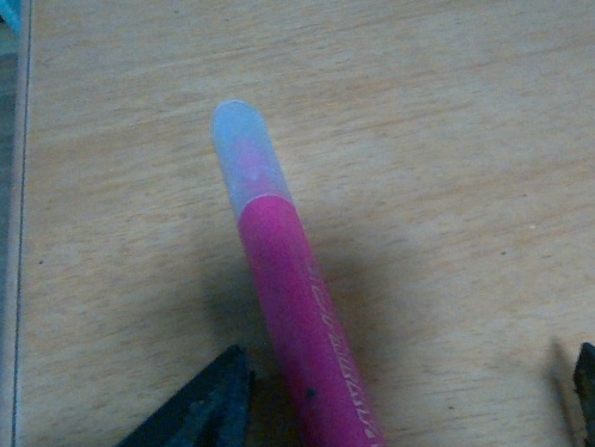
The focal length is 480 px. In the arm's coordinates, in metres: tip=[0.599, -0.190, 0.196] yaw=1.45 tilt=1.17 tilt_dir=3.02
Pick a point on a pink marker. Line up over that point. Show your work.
Pink marker: pixel (313, 353)
Where the gripper would land: (403, 381)
Offset right in the image ~ -0.019 m
Offset up in the image ~ 0.000 m
Image right, in the arm's axes = (cos(yaw), sin(yaw)) = (cos(1.45), sin(1.45)) = (0.121, 0.993)
Image up, in the arm's axes = (-sin(yaw), cos(yaw)) = (-0.993, 0.121)
Move = offset right * image right + offset up * image up = -0.019 * (0.121, 0.993) + 0.000 * (-0.993, 0.121) = (-0.002, -0.019) m
New position = tip + move = (0.599, -0.190) + (-0.002, -0.019) = (0.597, -0.209) m
Distance to move = sqrt((-0.002)**2 + (-0.019)**2) = 0.019 m
Lined up to begin with (within 0.02 m)? 0.019 < 0.02, so yes
